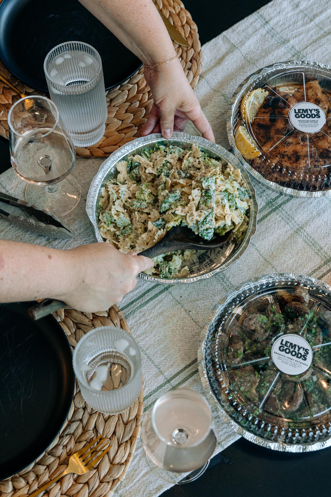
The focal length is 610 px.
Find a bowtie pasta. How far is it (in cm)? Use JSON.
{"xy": [171, 203], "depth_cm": 78.5}
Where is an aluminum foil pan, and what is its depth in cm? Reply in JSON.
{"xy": [183, 141], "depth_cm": 84.2}
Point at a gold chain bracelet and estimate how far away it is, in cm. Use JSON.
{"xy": [160, 63], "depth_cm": 81.6}
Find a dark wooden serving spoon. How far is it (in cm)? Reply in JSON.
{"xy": [184, 241], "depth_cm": 78.4}
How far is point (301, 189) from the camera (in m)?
0.86
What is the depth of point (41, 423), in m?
0.71
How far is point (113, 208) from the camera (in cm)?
79.9
